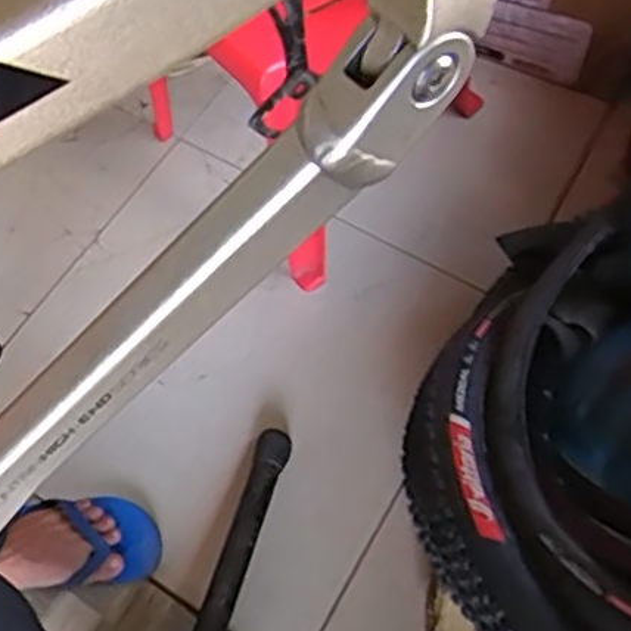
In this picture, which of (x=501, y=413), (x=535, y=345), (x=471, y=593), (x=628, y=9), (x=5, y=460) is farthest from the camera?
(x=628, y=9)

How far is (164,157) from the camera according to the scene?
1.37 meters

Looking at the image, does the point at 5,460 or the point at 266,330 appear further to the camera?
the point at 266,330

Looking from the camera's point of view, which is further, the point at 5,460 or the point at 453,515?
the point at 453,515

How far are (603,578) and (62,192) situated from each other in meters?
1.01

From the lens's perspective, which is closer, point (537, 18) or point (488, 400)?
point (488, 400)

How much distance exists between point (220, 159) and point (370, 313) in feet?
1.16

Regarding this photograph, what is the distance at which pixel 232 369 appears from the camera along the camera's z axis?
1.21 meters

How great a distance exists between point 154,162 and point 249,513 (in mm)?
589

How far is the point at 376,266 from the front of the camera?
129.3 centimetres

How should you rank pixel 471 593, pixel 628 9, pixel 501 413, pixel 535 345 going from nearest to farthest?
pixel 471 593 → pixel 501 413 → pixel 535 345 → pixel 628 9

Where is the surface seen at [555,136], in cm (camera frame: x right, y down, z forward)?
(39.0, -29.4, 140.7)

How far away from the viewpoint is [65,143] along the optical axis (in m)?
1.37

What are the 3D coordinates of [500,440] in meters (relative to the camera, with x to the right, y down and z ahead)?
(0.154, 0.102, 0.750)

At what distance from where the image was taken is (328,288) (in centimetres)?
127.6

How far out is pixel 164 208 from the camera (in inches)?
52.45

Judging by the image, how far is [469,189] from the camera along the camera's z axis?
1.37m

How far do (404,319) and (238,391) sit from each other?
26.3 centimetres

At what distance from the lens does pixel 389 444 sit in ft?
3.73

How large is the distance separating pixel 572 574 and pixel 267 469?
1.841 ft

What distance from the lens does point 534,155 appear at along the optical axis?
1.41m

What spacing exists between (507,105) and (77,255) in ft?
2.43

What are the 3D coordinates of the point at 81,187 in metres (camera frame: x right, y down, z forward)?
(-0.378, -0.205, 1.344)
